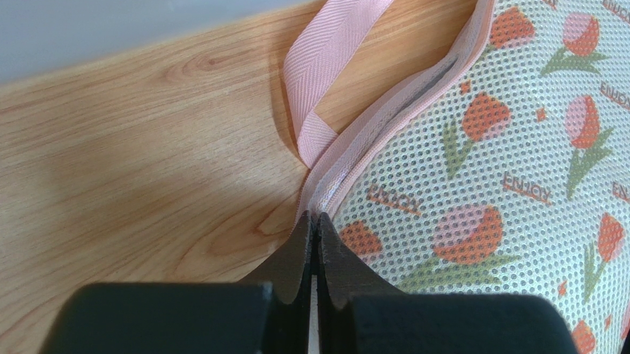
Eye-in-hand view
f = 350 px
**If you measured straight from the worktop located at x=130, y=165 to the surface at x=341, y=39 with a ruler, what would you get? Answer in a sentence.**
They're about 9.7 centimetres apart.

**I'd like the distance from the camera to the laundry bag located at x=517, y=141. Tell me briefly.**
Roughly 16.1 centimetres.

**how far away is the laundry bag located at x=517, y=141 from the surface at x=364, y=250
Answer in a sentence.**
I get 8.9 centimetres.

